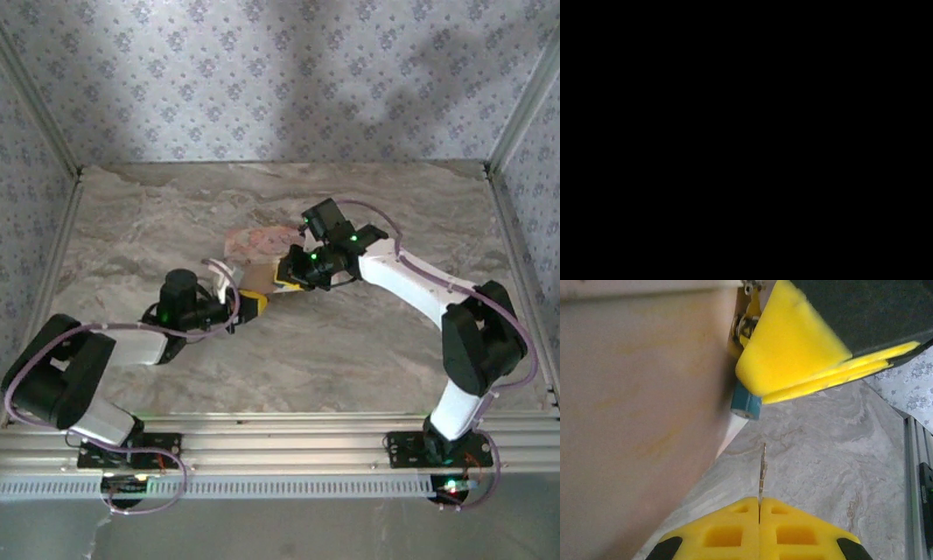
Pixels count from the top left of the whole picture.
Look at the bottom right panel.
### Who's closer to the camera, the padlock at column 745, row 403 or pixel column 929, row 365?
the padlock at column 745, row 403

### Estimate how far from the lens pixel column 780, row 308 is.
8.4 cm

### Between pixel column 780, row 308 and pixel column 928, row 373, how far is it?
67.1 cm

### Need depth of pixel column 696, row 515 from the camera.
19.2 cm

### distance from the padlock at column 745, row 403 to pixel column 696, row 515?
12.8 cm

